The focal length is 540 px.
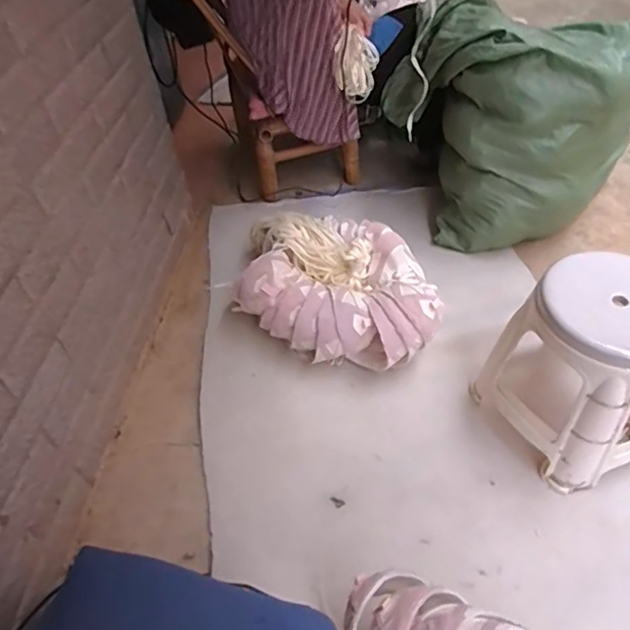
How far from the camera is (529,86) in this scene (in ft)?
3.589

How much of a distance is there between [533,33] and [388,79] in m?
0.380

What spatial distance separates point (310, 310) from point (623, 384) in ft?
1.865

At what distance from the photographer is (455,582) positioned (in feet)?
2.769

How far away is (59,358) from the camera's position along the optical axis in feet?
2.874

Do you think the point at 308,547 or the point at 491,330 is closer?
the point at 308,547

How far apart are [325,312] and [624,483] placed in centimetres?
63.5

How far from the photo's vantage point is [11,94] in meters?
0.767

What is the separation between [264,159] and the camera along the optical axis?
4.885 feet

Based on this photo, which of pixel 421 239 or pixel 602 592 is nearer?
pixel 602 592

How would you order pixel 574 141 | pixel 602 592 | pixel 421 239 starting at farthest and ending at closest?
pixel 421 239 > pixel 574 141 > pixel 602 592

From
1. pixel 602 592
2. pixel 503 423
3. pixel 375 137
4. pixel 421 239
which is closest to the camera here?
pixel 602 592

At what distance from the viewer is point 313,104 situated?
1367 mm

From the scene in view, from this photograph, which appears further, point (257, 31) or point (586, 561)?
point (257, 31)

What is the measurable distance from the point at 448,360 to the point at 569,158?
1.747ft

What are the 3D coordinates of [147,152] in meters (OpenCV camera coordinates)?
(-0.363, -0.356, 1.210)

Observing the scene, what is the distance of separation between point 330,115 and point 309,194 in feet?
0.837

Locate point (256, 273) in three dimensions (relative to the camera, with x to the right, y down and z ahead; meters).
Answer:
(-0.116, -0.084, 1.113)

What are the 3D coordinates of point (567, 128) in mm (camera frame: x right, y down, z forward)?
(541, -399, 1118)

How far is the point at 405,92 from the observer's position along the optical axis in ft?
4.617

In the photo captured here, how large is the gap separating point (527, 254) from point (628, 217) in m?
0.357

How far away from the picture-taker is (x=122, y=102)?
109.1cm

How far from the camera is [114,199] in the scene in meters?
1.056
